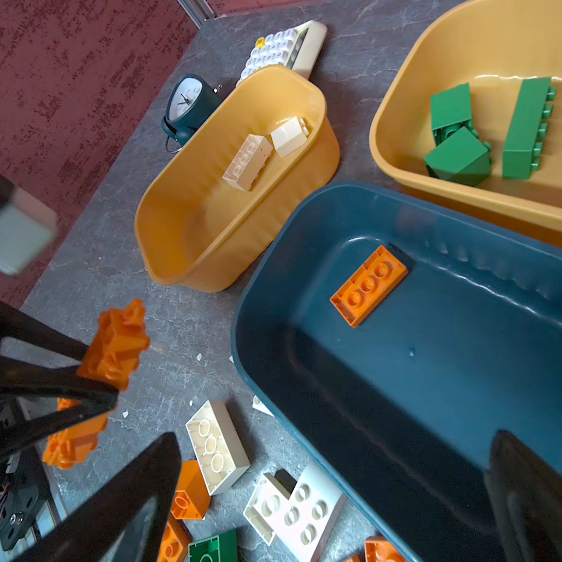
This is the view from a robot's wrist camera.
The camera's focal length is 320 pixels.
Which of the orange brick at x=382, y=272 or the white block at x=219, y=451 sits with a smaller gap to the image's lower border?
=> the white block
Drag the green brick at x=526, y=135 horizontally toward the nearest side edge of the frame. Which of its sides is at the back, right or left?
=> left
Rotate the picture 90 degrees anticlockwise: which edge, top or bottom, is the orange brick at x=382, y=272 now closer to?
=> top
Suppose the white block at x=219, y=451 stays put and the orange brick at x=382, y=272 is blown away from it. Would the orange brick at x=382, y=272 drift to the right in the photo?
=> yes
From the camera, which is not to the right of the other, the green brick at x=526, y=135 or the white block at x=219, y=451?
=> the white block
